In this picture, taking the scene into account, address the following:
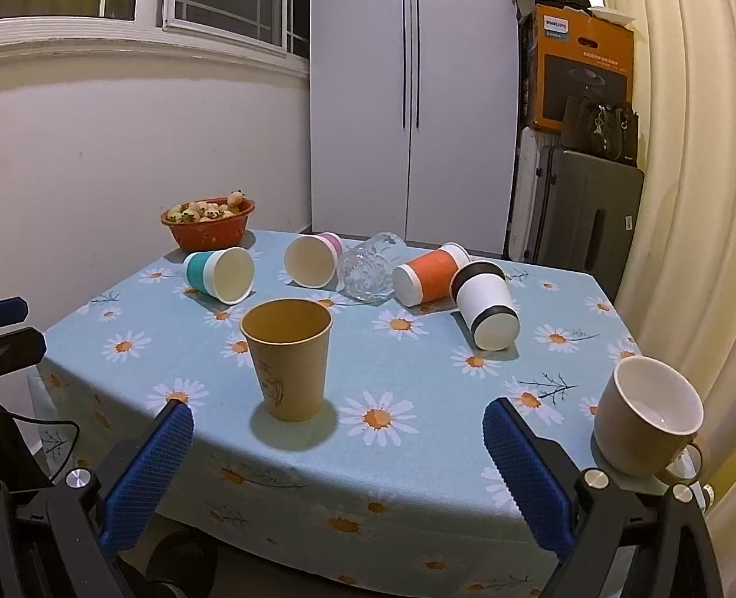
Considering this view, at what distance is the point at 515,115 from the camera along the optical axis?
1.430 metres

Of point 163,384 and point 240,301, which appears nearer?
point 163,384

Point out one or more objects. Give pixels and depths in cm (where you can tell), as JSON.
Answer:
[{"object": "black-and-white cup", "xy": [486, 305], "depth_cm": 37.7}, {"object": "pink cup", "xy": [312, 259], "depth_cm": 50.0}, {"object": "blue daisy cloth", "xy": [429, 384], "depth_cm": 34.0}, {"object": "teal-banded cup", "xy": [220, 273], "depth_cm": 43.2}, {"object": "clear glass", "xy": [371, 268]}, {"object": "beige mug", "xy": [645, 420]}]

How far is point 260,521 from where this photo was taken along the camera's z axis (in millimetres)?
306

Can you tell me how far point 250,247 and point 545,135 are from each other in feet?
4.159

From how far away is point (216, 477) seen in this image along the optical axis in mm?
286

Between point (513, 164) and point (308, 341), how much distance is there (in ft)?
5.347

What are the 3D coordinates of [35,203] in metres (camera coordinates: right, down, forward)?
(-0.677, -0.204, 0.488)

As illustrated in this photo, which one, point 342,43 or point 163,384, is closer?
point 163,384

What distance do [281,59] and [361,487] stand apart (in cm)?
165.8

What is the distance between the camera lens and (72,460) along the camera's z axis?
37.6 centimetres

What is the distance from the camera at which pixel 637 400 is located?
27.3 cm

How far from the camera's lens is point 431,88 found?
4.816ft

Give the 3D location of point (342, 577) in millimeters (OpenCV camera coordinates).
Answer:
(-21, 326, 332)

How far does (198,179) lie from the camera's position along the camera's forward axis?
1029 millimetres

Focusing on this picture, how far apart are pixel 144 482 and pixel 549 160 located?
141.3 cm

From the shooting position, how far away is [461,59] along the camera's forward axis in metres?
1.370

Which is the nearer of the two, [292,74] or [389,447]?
[389,447]
